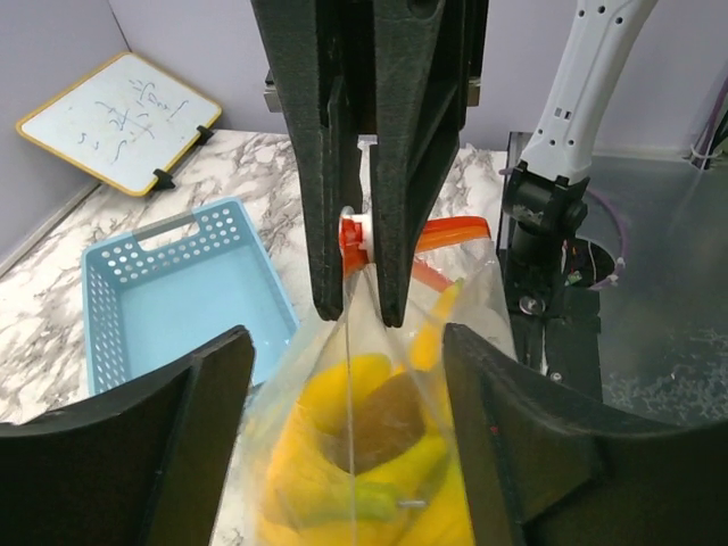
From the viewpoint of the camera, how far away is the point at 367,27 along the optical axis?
0.383 ft

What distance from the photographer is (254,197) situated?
0.74 meters

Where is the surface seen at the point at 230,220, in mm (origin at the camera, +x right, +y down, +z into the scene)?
(-184, -79, 593)

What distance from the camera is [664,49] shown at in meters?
0.63

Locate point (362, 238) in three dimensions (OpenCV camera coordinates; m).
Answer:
(-0.002, -0.010, 0.115)

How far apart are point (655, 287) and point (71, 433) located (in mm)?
634

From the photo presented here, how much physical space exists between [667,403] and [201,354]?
0.50 metres

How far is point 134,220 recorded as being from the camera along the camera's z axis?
72.7 centimetres

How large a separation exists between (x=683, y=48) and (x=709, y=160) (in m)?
0.18

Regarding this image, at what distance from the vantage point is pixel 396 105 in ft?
0.35

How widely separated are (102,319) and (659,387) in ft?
2.06

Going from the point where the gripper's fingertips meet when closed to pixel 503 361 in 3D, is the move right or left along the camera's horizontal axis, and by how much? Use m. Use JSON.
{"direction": "right", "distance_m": 0.040}

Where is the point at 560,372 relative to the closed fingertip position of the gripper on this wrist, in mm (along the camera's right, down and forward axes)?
(218, 84, 337)

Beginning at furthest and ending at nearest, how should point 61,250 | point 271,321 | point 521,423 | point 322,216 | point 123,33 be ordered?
point 123,33 → point 61,250 → point 271,321 → point 322,216 → point 521,423

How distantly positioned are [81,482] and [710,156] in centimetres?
88.7

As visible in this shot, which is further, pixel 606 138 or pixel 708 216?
pixel 606 138

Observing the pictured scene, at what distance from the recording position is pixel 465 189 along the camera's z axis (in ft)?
2.34

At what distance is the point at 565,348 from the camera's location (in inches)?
19.91

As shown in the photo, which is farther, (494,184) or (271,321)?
(494,184)

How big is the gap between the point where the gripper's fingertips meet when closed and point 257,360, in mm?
405

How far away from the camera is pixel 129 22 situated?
832 millimetres

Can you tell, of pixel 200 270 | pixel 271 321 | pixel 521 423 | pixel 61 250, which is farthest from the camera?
pixel 61 250

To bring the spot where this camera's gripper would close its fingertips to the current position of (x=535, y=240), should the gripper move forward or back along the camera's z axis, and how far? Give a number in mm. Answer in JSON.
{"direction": "forward", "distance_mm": 391}

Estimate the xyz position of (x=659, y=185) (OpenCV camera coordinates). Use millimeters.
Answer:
(446, -143, 676)

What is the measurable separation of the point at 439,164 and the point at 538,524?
0.363 feet

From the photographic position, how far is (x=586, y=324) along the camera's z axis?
52.4cm

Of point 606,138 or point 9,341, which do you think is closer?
point 9,341
